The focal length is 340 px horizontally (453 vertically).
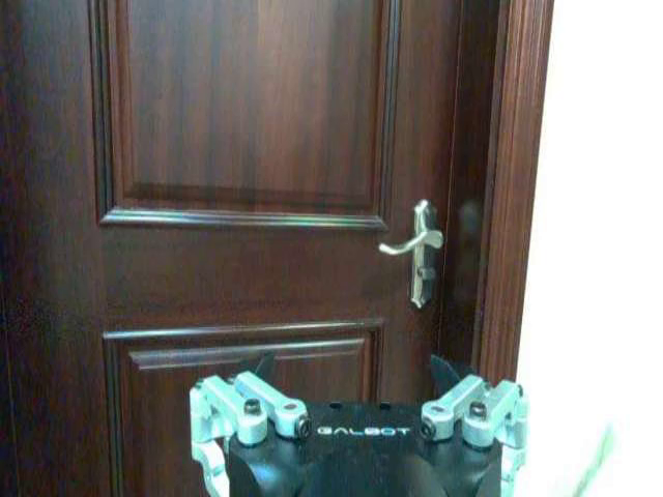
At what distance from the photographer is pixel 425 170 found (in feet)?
1.90

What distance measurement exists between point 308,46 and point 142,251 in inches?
13.25

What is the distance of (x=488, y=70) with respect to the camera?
20.09 inches

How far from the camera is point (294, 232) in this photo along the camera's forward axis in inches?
21.22

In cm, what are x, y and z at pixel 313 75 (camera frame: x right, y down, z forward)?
(-3.0, -20.7, 52.3)

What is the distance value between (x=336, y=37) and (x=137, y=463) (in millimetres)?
582

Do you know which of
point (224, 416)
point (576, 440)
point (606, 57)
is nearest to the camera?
point (224, 416)

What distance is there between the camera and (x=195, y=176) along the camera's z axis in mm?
498

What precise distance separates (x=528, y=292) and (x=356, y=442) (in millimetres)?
526

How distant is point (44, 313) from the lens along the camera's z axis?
46.7 cm

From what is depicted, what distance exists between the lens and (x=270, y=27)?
50.1cm

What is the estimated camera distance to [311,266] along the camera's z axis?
1.806 feet

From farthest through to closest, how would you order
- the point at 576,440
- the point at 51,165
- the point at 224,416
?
the point at 576,440 → the point at 51,165 → the point at 224,416

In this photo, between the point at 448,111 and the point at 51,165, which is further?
the point at 448,111

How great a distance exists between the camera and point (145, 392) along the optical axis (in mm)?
510

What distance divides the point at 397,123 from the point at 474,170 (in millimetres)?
137

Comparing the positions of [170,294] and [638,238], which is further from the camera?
[638,238]

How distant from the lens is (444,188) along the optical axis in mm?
587

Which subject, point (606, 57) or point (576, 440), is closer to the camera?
point (606, 57)

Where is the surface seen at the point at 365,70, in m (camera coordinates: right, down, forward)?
(0.053, -0.219, 0.540)

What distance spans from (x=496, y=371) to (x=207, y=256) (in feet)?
1.52

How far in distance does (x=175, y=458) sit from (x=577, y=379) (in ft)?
2.25

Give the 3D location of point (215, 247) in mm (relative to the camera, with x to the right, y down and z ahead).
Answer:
(-177, -5, 514)
